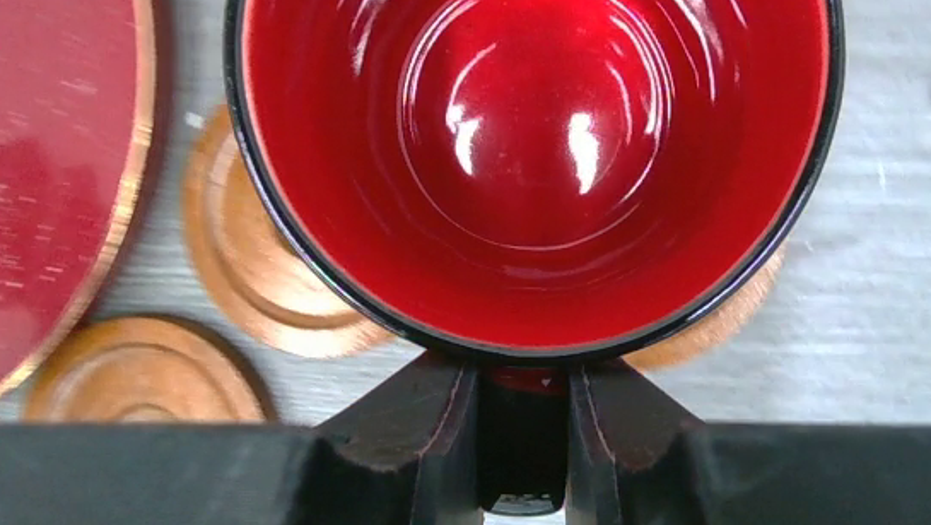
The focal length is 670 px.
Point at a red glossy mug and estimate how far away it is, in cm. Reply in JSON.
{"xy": [537, 62], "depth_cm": 14.1}
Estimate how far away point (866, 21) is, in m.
0.226
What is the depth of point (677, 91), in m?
0.134
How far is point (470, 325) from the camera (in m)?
0.108
